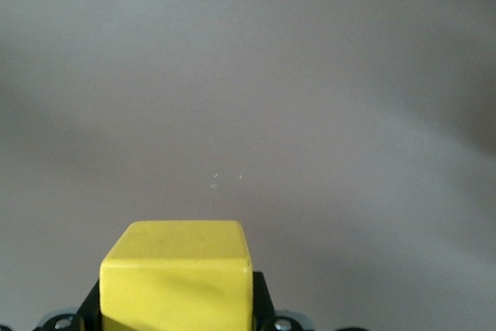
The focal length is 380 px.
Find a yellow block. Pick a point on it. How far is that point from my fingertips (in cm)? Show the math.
Where the fingertips would meet: pixel (185, 292), depth ≈ 16.4 cm
Yellow block: pixel (176, 279), depth ≈ 12.5 cm
Forward = object depth - fingertip depth = 12.5 - 16.4 = -3.9 cm
Right of the fingertips ≈ -0.1 cm
Down from the fingertips ≈ -1.8 cm
Straight-line distance = sqrt(forward^2 + right^2 + down^2) = sqrt((-3.9)^2 + (-0.1)^2 + (-1.8)^2) = 4.3 cm
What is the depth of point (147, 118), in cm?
40.9
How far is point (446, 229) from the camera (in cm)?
39.7
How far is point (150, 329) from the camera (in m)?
0.125
